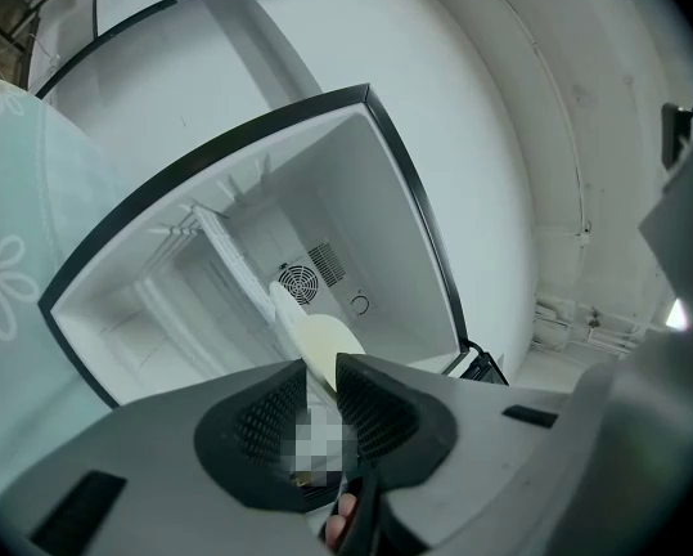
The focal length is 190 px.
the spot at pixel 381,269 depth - 342 millimetres
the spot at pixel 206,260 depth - 302 millimetres
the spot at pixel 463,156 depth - 758 millimetres
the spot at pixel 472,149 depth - 774 millimetres
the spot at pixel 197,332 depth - 319 millimetres
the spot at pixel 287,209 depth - 341 millimetres
